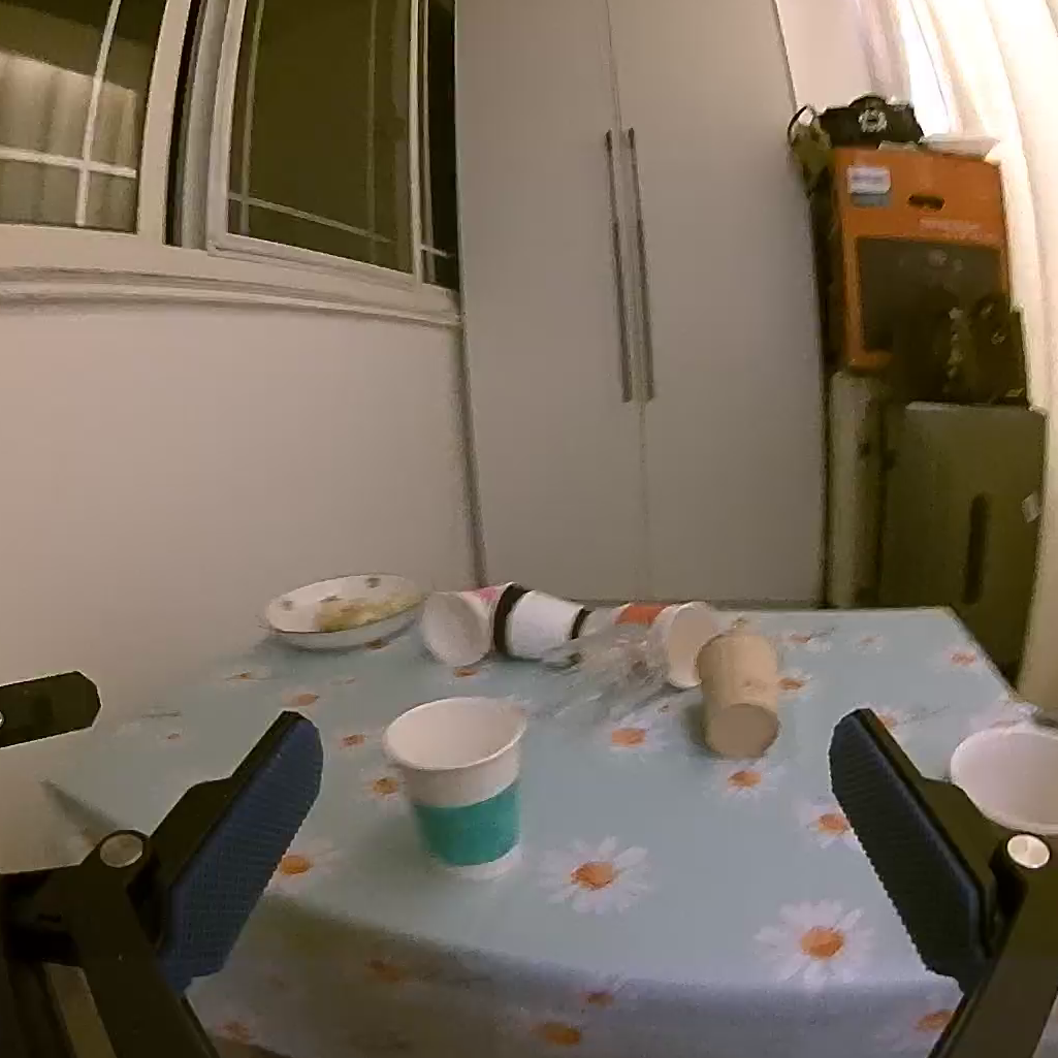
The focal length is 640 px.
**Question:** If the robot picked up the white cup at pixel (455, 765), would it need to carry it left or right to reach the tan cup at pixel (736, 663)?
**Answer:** Right

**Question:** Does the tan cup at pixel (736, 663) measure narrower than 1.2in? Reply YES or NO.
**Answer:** NO

